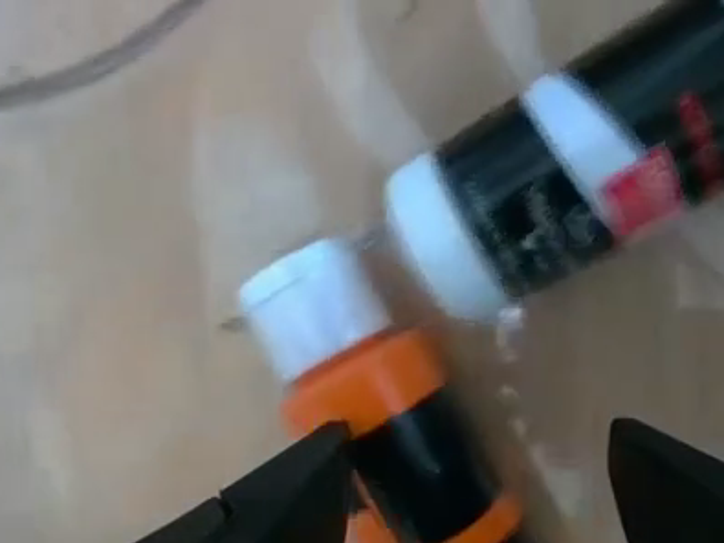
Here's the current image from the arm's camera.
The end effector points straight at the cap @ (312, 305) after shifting 3.1 cm to the left and 2.2 cm up.
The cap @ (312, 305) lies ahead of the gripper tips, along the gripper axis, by 1.4 cm.
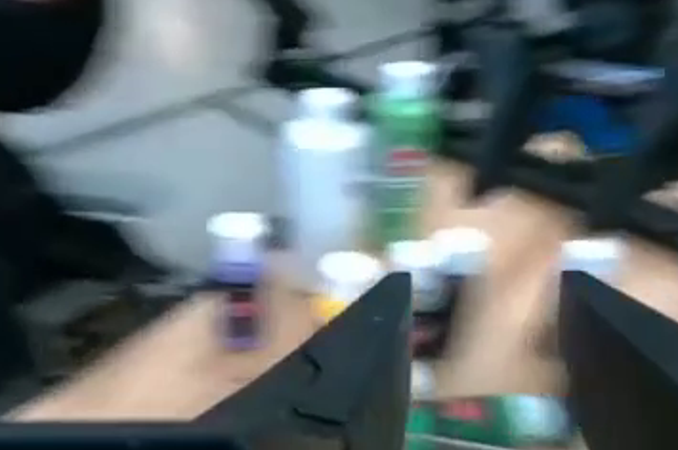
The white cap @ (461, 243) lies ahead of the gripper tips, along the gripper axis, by 27.9 cm.
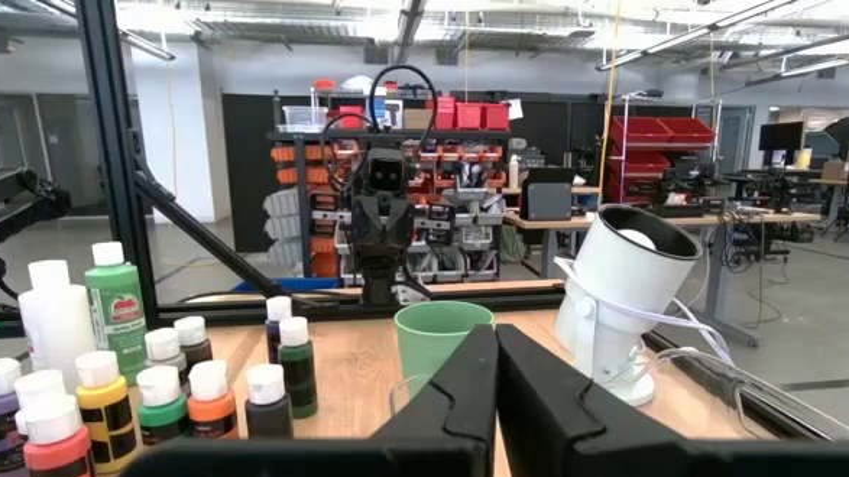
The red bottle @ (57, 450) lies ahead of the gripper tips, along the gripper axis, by 14.5 cm.
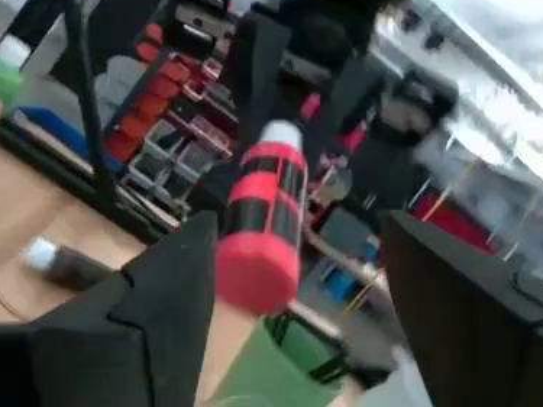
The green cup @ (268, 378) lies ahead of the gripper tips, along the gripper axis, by 17.2 cm.
